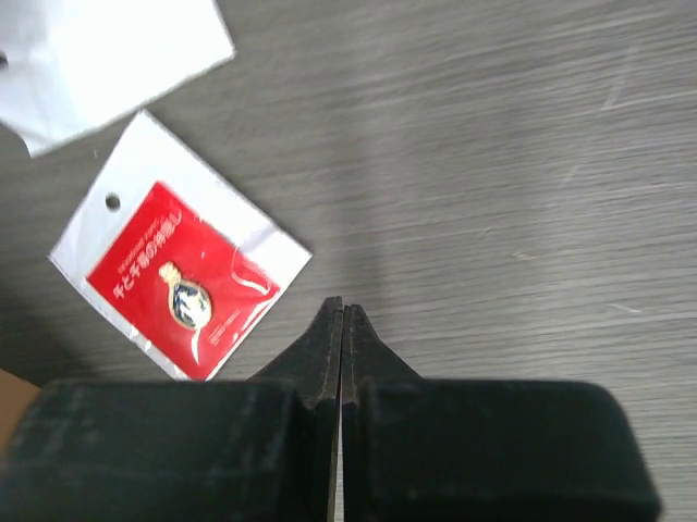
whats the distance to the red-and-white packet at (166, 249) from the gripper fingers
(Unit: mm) About 108 millimetres straight-line.
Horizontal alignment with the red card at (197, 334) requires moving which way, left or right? Left for the red card at (197, 334).
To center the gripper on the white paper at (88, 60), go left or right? From what I can see, left.
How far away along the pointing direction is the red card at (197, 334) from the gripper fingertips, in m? The red card at (197, 334): 0.024 metres.
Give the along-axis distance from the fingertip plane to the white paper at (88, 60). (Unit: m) 0.124 metres ahead.
